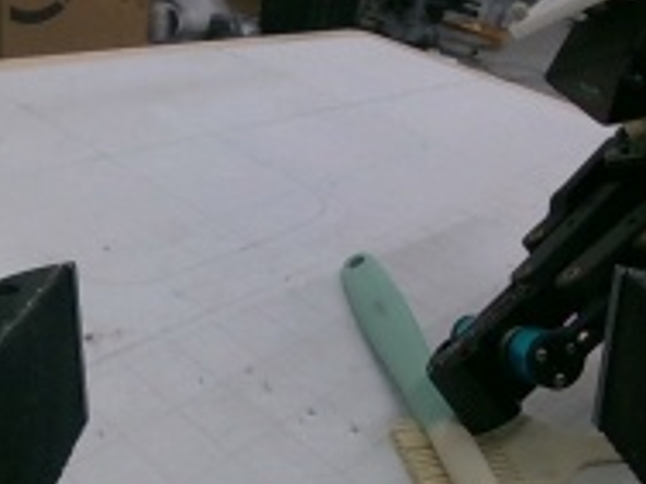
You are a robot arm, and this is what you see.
Hey, which is nearer the camera, the surface at [18, 331] or the surface at [194, 73]? -> The surface at [18, 331]
If I drew a straight line from the surface at [18, 331] to the surface at [194, 73], how long would it be? Roughly is fine. Write numbers in words. -> Four hundred forty-five millimetres
Depth to the surface at [111, 200], please. Roughly is fine. Write numbers in words. -> Three hundred twenty-two millimetres
what is distance between the surface at [510, 204] and the surface at [111, 200]
Roughly is fine. Write numbers in words. -> Two hundred thirteen millimetres
how far the surface at [627, 341] from the surface at [407, 259]
Roughly is fine. Write numbers in words. -> Two hundred thirty millimetres
